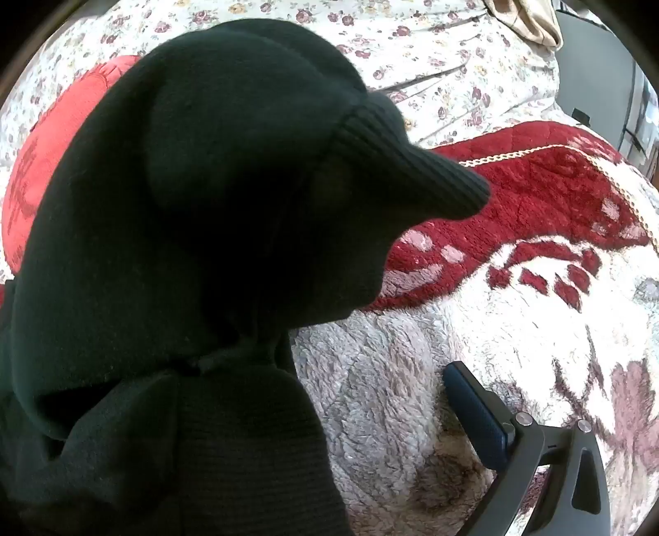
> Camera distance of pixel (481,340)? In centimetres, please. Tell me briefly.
Pixel (481,340) lies at roughly 10.8 centimetres from the camera.
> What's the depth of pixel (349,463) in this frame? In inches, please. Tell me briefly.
The depth of pixel (349,463) is 3.0 inches.
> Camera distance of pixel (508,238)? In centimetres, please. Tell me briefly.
Pixel (508,238) sits 15.2 centimetres from the camera.
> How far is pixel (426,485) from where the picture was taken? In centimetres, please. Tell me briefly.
Pixel (426,485) lies at roughly 6.7 centimetres from the camera.
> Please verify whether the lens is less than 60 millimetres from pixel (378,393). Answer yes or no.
no
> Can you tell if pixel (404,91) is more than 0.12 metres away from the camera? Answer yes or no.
yes
